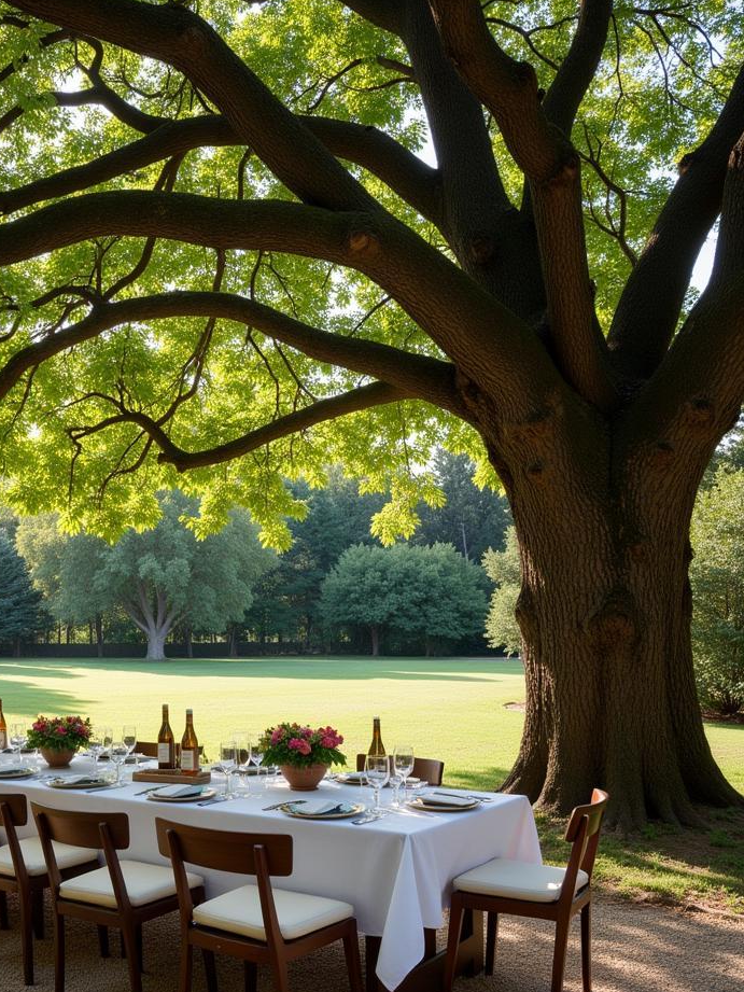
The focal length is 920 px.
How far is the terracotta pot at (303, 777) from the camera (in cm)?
538.7
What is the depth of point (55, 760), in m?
6.320
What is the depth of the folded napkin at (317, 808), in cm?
479.3
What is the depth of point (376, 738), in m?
5.957
